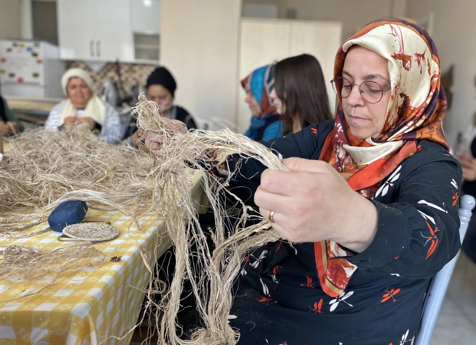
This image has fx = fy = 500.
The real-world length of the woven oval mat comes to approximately 4.3 in.
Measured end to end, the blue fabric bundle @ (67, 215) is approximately 3.4 in.
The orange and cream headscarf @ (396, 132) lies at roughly 41.0 in from the camera.
